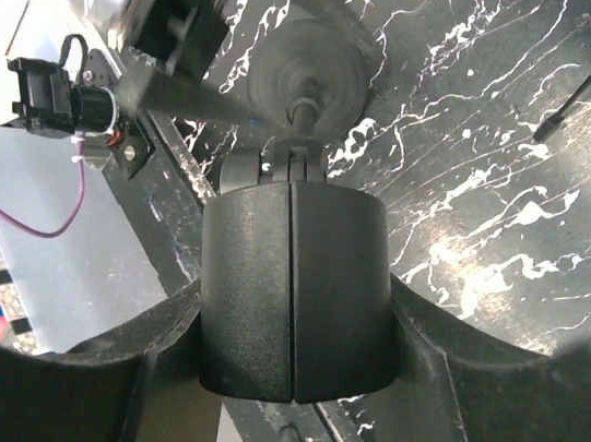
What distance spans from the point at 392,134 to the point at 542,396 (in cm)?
36.0

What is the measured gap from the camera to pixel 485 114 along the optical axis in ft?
1.109

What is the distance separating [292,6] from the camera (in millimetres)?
430

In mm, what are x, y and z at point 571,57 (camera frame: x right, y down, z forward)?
(201, -119, 302)

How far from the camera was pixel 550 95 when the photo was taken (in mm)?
311

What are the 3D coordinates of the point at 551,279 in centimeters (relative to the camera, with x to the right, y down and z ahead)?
(19.5, 4.5, 32.2)

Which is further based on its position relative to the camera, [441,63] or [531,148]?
[441,63]

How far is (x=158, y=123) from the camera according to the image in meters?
0.574

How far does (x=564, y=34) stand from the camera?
0.303 m

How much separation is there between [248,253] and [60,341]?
79.5cm

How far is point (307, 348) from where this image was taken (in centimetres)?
8.5

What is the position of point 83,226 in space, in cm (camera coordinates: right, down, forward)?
(-33.4, 0.8, 67.9)

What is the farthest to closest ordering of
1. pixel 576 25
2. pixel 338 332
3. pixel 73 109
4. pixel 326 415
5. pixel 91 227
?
pixel 91 227 → pixel 73 109 → pixel 326 415 → pixel 576 25 → pixel 338 332

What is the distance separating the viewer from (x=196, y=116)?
20.7 cm

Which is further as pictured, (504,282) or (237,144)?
(237,144)

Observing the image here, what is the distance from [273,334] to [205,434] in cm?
3.4

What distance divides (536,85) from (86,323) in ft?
2.290

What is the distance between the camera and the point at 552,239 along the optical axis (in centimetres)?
31.9

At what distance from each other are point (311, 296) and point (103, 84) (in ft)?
2.056

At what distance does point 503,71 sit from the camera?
1.075 feet

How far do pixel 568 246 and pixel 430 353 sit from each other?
30.4 cm

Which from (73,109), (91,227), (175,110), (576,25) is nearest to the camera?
(175,110)

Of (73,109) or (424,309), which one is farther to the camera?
(73,109)
